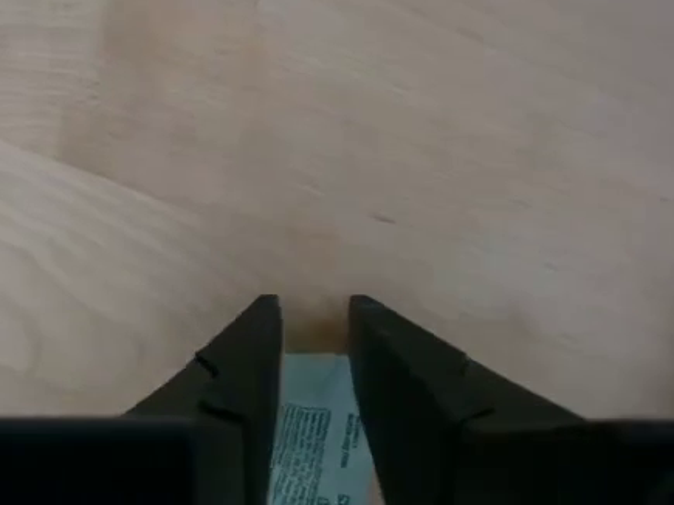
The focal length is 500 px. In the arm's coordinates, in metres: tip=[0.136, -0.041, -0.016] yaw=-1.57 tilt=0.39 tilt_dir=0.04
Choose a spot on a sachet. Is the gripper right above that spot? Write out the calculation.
Sachet: pixel (310, 436)
Going straight down, the gripper lands at: (311, 317)
Offset right in the image ≈ 0.000 m
Offset up in the image ≈ -0.024 m
Image right, in the arm's axes = (cos(yaw), sin(yaw)) = (cos(-1.57), sin(-1.57)) = (0.001, -1.000)
Image up, in the arm's axes = (-sin(yaw), cos(yaw)) = (1.000, 0.001)
Move = offset right * image right + offset up * image up = 0.000 * (0.001, -1.000) + (-0.024) * (1.000, 0.001) = (-0.024, 0.000) m
Goal = tip + move = (0.136, -0.041) + (-0.024, 0.000) = (0.112, -0.041) m
Distance to move = sqrt((-0.024)^2 + 0.000^2) = 0.024 m
Lined up (within 0.02 m)? 0.024 >= 0.02, so no
